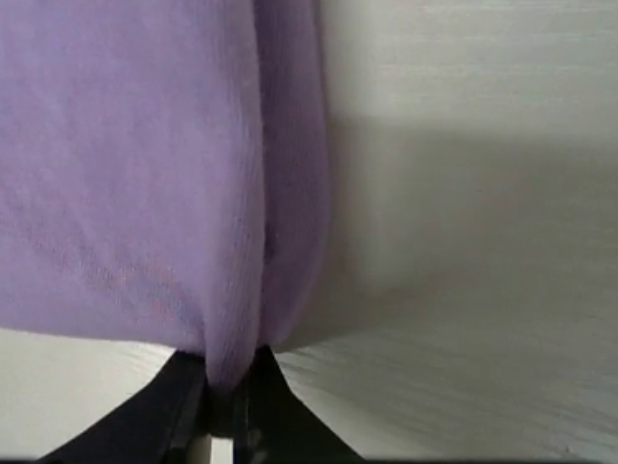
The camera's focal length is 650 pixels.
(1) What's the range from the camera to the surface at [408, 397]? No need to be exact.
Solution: Roughly 14 centimetres
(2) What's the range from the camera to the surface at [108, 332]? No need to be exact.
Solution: Roughly 15 centimetres
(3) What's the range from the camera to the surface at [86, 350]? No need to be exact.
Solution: Roughly 19 centimetres
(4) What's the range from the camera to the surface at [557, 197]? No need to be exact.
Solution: Roughly 9 centimetres
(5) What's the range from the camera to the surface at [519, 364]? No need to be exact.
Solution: Roughly 12 centimetres
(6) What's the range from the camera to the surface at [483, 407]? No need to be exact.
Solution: Roughly 13 centimetres
